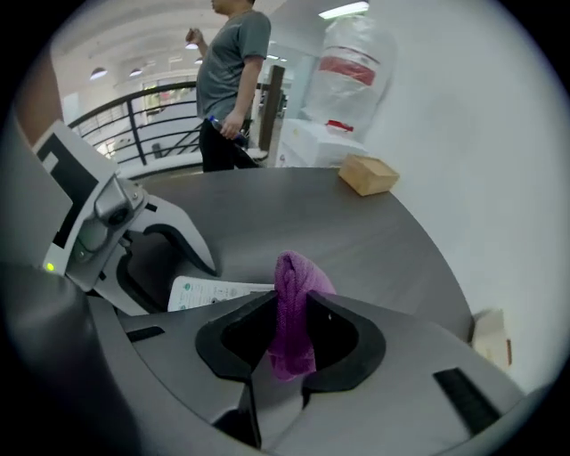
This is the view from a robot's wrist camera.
the cloth at <297, 294> camera distance ... 11 centimetres
foreground pick, the remote at <214, 290> vs the surface at <226, 326> ... the surface at <226, 326>
lens-to-surface at <411, 217> distance ... 39 centimetres
relative depth the surface at <256, 234> wrt the surface at <249, 263> ... 3 centimetres
